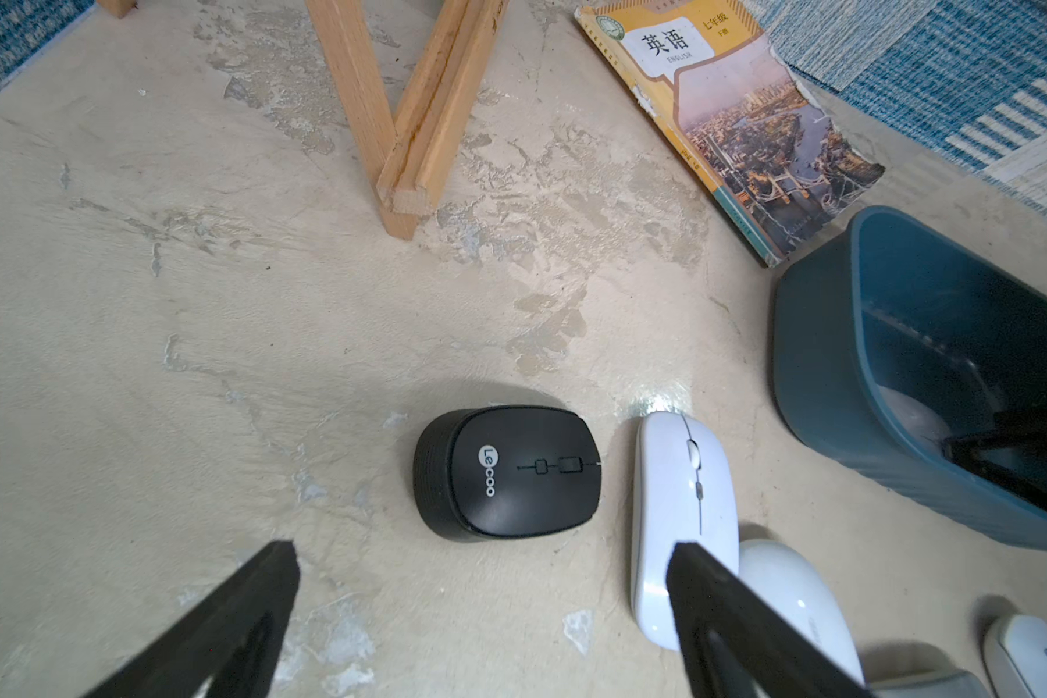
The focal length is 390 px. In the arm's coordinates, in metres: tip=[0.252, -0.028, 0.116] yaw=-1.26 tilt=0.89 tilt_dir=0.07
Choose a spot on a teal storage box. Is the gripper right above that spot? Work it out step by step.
Teal storage box: at (918, 342)
Spot straight below the gripper: (430, 535)
Gap right in the picture: about 0.383 m
Gap up in the picture: about 0.123 m
Picture right, in the arm's axes = (cos(yaw), sin(yaw)) = (cos(-1.26), sin(-1.26)) = (0.306, -0.952)
Picture up, in the arm's axes = (-sin(yaw), cos(yaw)) = (0.952, 0.306)
Move = gap right * picture right + gap up * picture up = 0.383 * (0.306, -0.952) + 0.123 * (0.952, 0.306) = (0.234, -0.327) m
New position = tip + move = (0.252, -0.028) + (0.234, -0.327) = (0.486, -0.355) m
Distance to move = sqrt(0.234^2 + (-0.327)^2) = 0.402 m
Lined up (within 0.02 m)? 0.402 >= 0.02, so no
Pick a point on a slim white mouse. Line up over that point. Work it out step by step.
Slim white mouse: at (686, 510)
Spot straight below the gripper: (430, 535)
Gap right in the picture: about 0.126 m
Gap up in the picture: about 0.009 m
Picture right, in the arm's axes = (cos(yaw), sin(yaw)) = (cos(-1.26), sin(-1.26)) = (0.306, -0.952)
Picture up, in the arm's axes = (-sin(yaw), cos(yaw)) = (0.952, 0.306)
Move = gap right * picture right + gap up * picture up = 0.126 * (0.306, -0.952) + 0.009 * (0.952, 0.306) = (0.047, -0.117) m
New position = tip + move = (0.252, -0.028) + (0.047, -0.117) = (0.299, -0.145) m
Distance to move = sqrt(0.047^2 + (-0.117)^2) = 0.126 m
Lined up before the move (within 0.02 m)? 0.126 >= 0.02, so no
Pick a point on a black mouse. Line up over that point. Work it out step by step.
Black mouse: at (507, 469)
Spot straight below the gripper: (430, 535)
Gap right in the picture: about 0.030 m
Gap up in the picture: about 0.026 m
Picture right, in the arm's axes = (cos(yaw), sin(yaw)) = (cos(-1.26), sin(-1.26)) = (0.306, -0.952)
Picture up, in the arm's axes = (-sin(yaw), cos(yaw)) = (0.952, 0.306)
Move = gap right * picture right + gap up * picture up = 0.030 * (0.306, -0.952) + 0.026 * (0.952, 0.306) = (0.034, -0.021) m
New position = tip + move = (0.252, -0.028) + (0.034, -0.021) = (0.286, -0.049) m
Distance to move = sqrt(0.034^2 + (-0.021)^2) = 0.040 m
Lined up before the move (within 0.02 m)? 0.040 >= 0.02, so no
